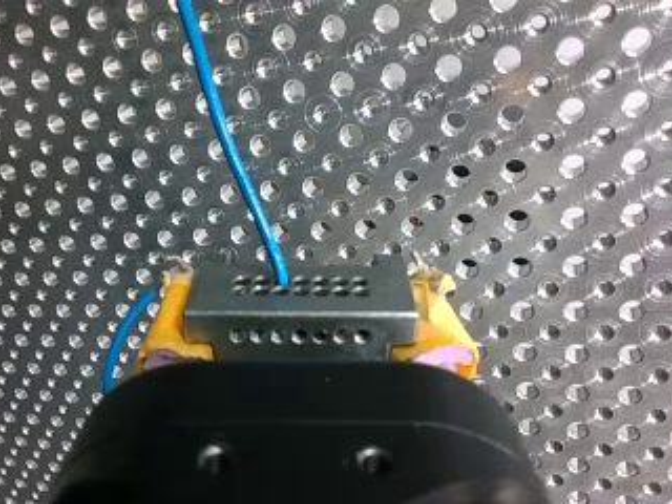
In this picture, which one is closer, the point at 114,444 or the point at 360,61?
the point at 114,444

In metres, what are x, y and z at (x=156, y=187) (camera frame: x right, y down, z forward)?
(-0.089, -0.032, 0.311)

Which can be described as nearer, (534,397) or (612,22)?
(612,22)

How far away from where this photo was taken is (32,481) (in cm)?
44.7

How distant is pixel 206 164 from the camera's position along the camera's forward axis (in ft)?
0.979

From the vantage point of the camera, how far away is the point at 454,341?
11.8cm

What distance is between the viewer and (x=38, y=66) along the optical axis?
30.0 centimetres

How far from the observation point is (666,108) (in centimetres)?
23.8

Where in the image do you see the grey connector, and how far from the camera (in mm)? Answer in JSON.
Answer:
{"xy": [301, 301], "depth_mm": 116}

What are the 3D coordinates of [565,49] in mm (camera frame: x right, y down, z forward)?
(84, -74, 239)

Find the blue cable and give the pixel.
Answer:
(223, 127)

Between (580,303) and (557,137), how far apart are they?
0.074 meters

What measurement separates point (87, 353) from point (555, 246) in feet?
0.891

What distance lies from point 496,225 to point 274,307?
179 mm

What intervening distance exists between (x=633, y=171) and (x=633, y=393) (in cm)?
10.4

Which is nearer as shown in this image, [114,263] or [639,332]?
[639,332]

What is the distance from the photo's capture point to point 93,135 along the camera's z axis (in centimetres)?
30.8

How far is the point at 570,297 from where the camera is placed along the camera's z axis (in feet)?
0.914

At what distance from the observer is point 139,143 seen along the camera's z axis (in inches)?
11.93
